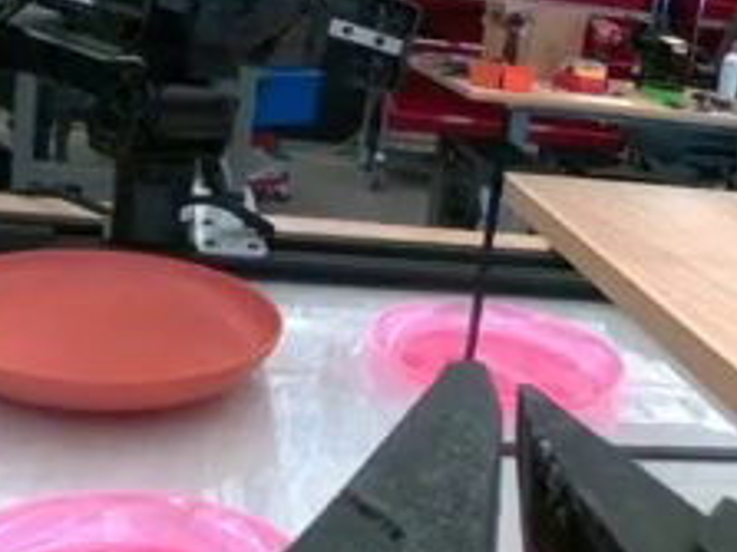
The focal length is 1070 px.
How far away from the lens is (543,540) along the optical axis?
89 millimetres

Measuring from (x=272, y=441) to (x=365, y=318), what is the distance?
0.607 ft

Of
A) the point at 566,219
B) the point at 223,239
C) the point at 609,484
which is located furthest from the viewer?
the point at 223,239

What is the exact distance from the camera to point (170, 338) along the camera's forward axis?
1.974 ft

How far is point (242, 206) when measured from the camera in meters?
0.766

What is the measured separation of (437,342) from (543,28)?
270.4 cm

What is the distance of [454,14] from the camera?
4040 mm

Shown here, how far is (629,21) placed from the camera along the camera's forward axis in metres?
3.535

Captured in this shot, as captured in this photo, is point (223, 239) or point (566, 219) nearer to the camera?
point (566, 219)

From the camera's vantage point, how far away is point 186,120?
715 mm

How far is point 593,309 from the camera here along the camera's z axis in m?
0.776

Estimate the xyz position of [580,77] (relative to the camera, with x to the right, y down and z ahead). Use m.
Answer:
(0.640, -0.602, 3.193)

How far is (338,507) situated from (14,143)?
289.0 centimetres

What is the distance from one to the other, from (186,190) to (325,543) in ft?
2.242

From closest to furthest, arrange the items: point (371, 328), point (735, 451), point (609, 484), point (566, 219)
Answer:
point (609, 484) → point (566, 219) → point (735, 451) → point (371, 328)

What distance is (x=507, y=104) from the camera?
2.914m

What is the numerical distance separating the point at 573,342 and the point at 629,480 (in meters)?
0.615

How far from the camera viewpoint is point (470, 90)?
295.4 cm

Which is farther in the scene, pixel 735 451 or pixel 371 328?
pixel 371 328

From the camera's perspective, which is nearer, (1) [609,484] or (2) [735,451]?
(1) [609,484]

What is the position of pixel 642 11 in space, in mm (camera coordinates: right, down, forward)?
(1085, -1047, 4149)

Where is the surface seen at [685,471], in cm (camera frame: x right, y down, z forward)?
(16.1, 9.8, 54.5)

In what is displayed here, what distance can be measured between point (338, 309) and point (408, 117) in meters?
3.264
